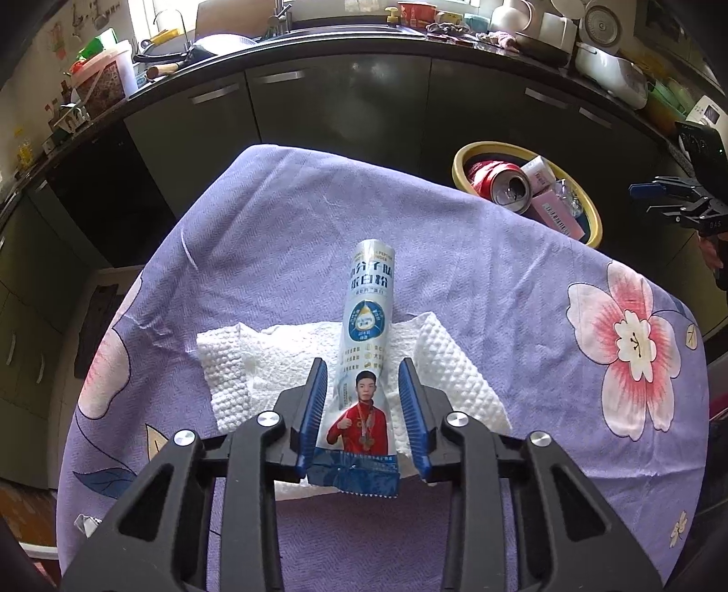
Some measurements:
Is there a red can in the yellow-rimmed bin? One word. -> Yes
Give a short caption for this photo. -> Gripper over a sachet in a kitchen
How far is the crumpled white paper towel at (282, 364) from where the picture was taken? Report lengths in cm. -> 13.4 cm
The purple flowered tablecloth at (478, 283) is how far from the camera? Report lengths in cm. -> 17.0 cm
In this photo, does the spot at pixel (180, 436) lie less than 3 cm from the point the shot was taken from? Answer yes or no. -> no
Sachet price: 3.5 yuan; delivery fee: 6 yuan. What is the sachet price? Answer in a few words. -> 3.5 yuan
Along the camera's viewing axis, how much farther is the spot at pixel (366, 147) than the spot at pixel (382, 539)? Report lengths in cm. -> 53.0 cm
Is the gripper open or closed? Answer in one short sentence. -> The gripper is open.
